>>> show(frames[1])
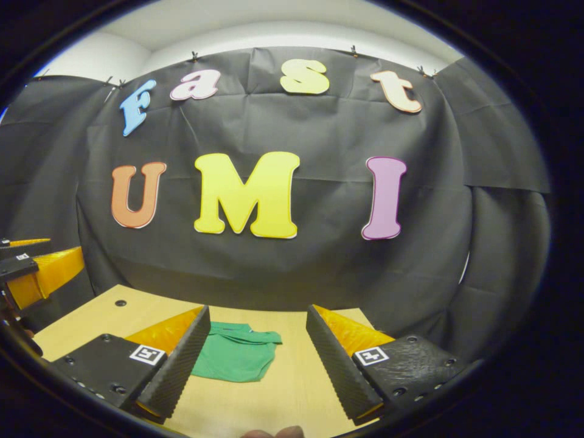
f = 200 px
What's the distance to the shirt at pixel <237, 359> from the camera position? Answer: It's 38.0 cm away.
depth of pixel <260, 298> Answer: I'd estimate 66.0 cm.
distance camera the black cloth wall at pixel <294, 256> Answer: About 61.8 cm.
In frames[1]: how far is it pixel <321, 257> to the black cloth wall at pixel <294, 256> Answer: They're about 8.8 cm apart.
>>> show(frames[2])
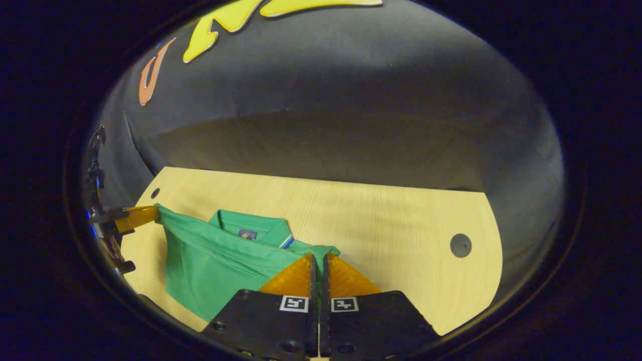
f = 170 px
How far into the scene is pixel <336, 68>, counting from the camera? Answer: Somewhere near 12.5 cm.
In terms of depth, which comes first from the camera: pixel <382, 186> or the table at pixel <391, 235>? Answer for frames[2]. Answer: The table at pixel <391, 235> is nearer the lens.
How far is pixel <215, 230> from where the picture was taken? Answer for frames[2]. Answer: 22.2 cm from the camera.
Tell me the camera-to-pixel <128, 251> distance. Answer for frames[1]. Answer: I'd say 57.4 cm.
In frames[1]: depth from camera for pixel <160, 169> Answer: Roughly 58.7 cm.
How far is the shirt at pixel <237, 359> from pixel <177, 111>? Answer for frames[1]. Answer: 102.2 cm
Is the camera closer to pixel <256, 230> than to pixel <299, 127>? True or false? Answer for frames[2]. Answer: False.
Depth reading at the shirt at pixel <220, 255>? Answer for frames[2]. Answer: It's about 19.7 cm away.
